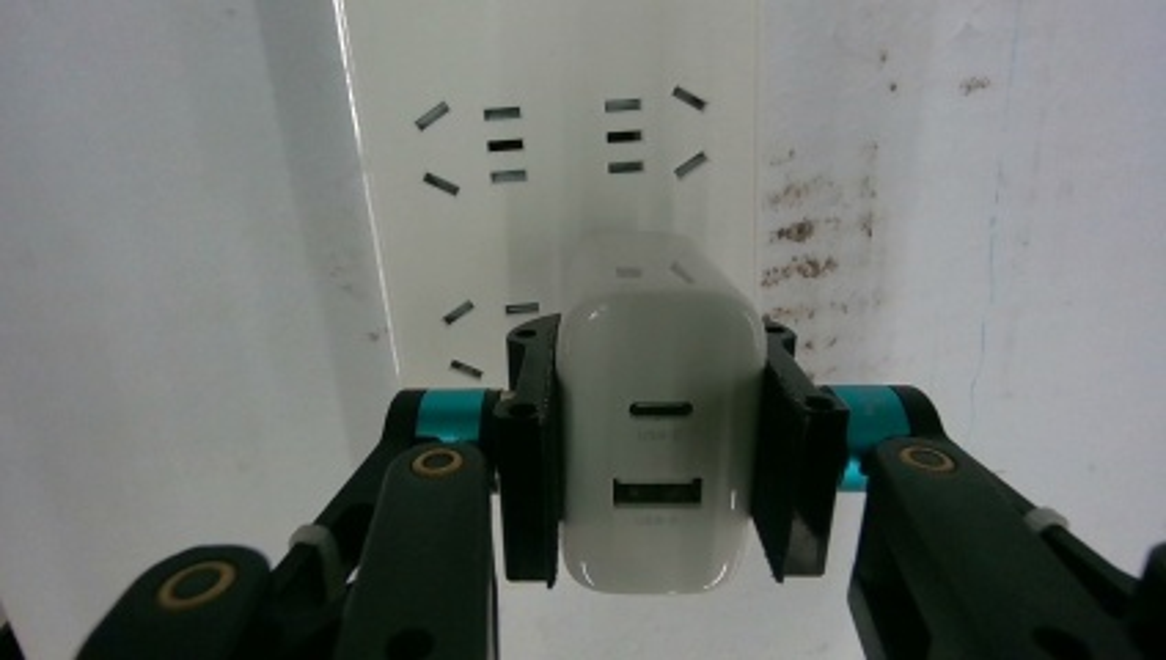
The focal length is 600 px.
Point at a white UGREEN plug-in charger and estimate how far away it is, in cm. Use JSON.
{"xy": [661, 331], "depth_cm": 8.7}
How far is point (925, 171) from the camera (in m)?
0.166
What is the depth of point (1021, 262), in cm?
17.6
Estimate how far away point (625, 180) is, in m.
0.130
